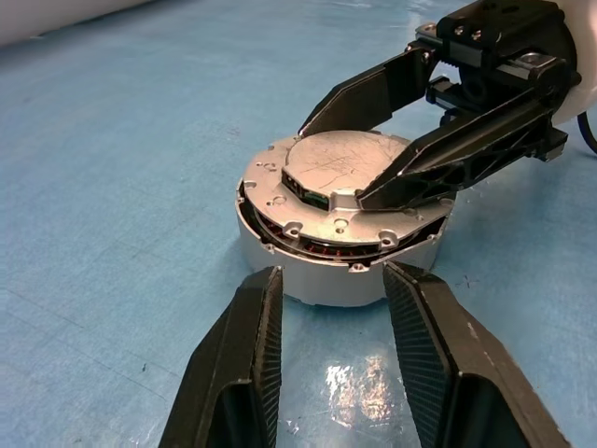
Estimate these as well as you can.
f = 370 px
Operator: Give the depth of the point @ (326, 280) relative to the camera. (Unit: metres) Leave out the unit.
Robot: 0.137
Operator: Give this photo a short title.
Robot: Robot Grippers at Work
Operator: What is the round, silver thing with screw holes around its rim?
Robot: It is a round metal mechanical part, with a raised lid-like top and a ring-shaped base.
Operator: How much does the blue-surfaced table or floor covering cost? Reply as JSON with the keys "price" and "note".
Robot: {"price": null, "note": "The photo can't show what it cost."}
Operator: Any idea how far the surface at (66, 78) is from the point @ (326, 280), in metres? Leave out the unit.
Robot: 0.357
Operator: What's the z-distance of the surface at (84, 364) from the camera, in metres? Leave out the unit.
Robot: 0.142
